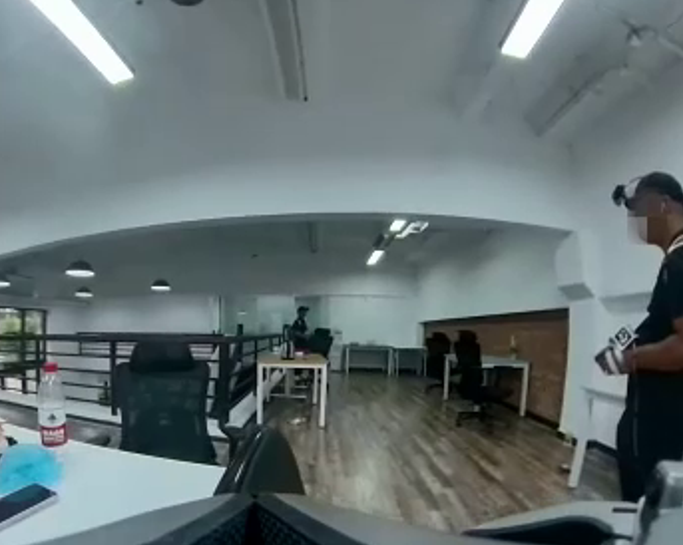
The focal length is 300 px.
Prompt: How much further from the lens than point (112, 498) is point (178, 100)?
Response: From the viewpoint, point (178, 100) is farther than point (112, 498) by approximately 2.52 meters.

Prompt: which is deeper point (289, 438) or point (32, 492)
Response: Of point (289, 438) and point (32, 492), the one sitting further away is point (289, 438).

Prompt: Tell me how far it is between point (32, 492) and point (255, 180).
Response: Straight-line distance, point (32, 492) to point (255, 180): 3.01 meters.

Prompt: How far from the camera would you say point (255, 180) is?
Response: From the look of it, point (255, 180) is 2.94 meters from the camera.

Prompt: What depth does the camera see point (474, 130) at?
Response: The picture puts point (474, 130) at a depth of 3.19 meters.

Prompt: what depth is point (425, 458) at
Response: Measured from the camera, point (425, 458) is 2.39 meters away.

